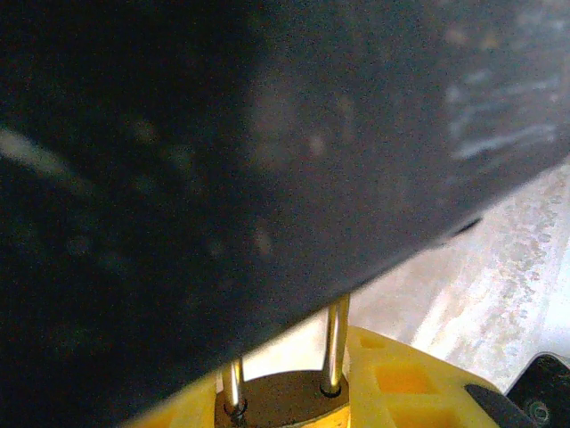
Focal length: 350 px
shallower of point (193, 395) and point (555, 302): Point (193, 395)
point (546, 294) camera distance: 42.9 centimetres
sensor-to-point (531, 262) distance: 35.7 centimetres
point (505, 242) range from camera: 29.3 centimetres
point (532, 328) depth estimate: 41.5 centimetres
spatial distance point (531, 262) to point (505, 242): 9.7 centimetres
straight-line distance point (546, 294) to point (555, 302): 10.8 centimetres
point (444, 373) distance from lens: 6.7 centimetres
